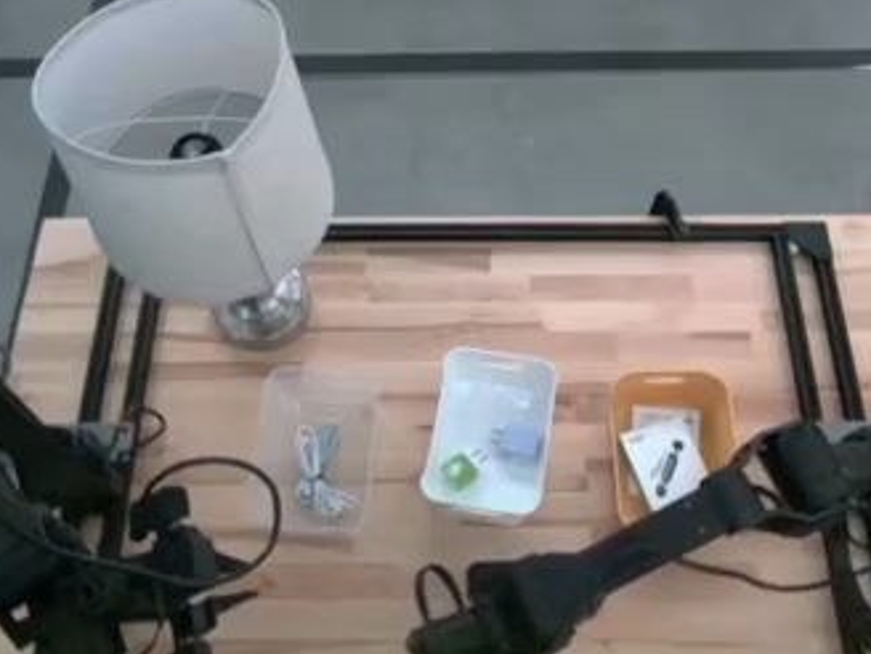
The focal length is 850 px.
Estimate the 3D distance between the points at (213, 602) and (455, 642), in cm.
22.7
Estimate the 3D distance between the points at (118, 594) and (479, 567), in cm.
36.4
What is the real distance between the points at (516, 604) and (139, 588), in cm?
32.8
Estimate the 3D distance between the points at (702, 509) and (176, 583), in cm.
44.6
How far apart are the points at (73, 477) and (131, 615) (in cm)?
22.5
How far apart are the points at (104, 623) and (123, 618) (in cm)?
5.0
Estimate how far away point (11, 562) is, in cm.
64.4
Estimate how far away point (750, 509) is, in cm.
66.2
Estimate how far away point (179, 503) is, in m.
0.81
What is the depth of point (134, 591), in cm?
73.4
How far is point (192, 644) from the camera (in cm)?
74.5
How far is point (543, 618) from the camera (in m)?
0.70
